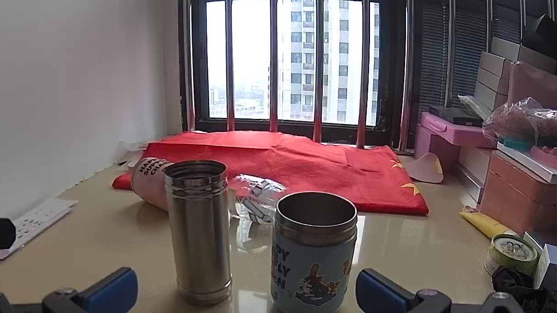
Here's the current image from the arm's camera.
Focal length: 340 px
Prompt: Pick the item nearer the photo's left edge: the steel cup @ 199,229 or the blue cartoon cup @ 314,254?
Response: the steel cup

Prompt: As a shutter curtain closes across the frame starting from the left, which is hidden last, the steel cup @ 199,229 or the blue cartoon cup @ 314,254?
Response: the blue cartoon cup

